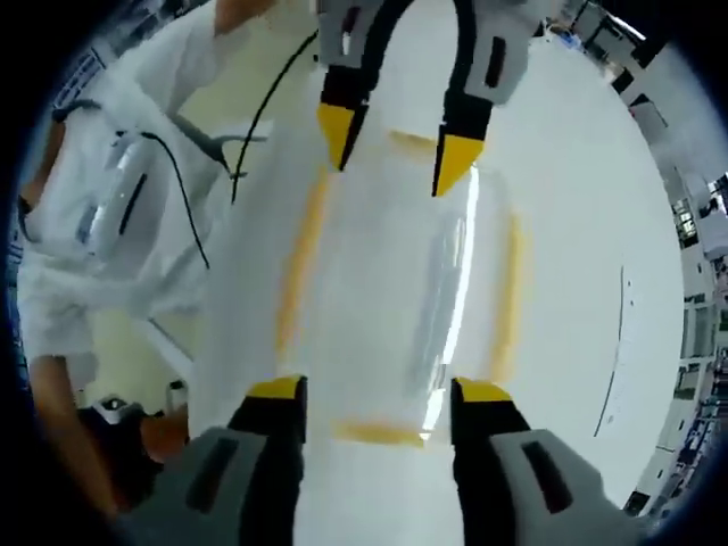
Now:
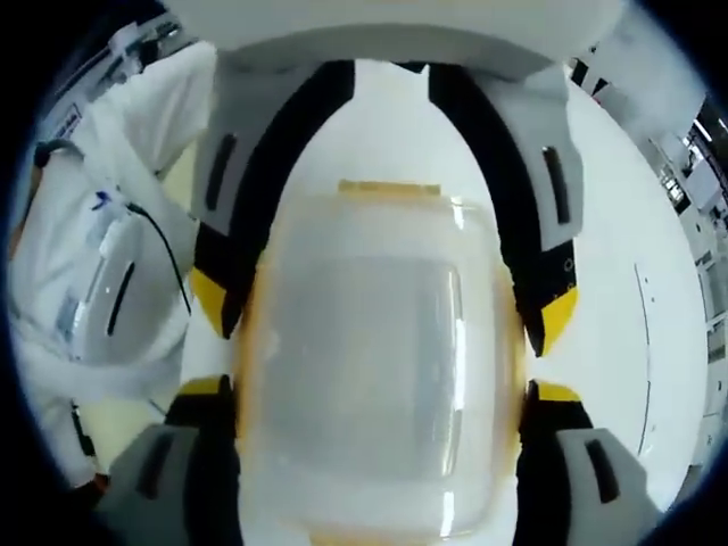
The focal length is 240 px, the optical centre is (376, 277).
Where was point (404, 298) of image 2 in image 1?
[419, 237]
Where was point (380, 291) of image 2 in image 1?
[400, 227]
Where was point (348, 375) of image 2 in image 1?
[364, 294]
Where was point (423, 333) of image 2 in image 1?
[431, 269]
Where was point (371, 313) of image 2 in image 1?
[390, 244]
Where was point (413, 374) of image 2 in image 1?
[418, 301]
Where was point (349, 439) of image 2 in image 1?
[356, 351]
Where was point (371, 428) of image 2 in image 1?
[376, 343]
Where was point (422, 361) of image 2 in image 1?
[427, 291]
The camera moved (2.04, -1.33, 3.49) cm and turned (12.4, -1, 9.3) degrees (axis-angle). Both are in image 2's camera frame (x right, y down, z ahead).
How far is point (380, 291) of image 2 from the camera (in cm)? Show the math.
Same point in image 1: (400, 227)
Lens distortion: small
Corrected for the turn = (400, 227) rotated by (-12.4, 1, -9.3) degrees = (400, 276)
Parallax in x = 400 - 380 = 20 px
Pixels from centre = 400 - 376 = 24 px
Depth = (focal length × move right - pixels from centre × move ahead) / parallax = (240 × 2.04 - 24 × 3.49) / 20 = (489.6 - 83.76) / 20 = 405.84 / 20 = 20.3 cm
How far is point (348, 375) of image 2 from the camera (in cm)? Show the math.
Same point in image 1: (364, 294)
Lens distortion: too large to triangulate
Depth ≈ 17.1 cm
